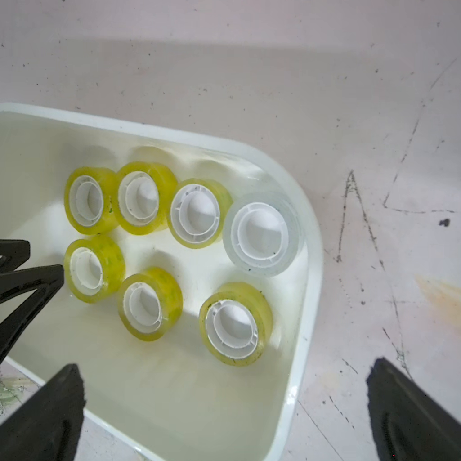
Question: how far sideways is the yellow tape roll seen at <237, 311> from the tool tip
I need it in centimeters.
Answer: Right 0.9cm.

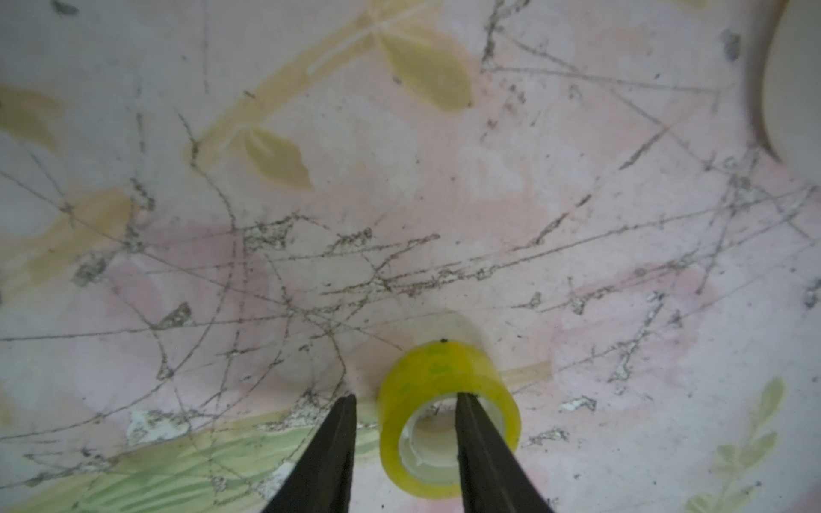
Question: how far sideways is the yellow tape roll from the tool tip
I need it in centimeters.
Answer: Right 1.2cm.

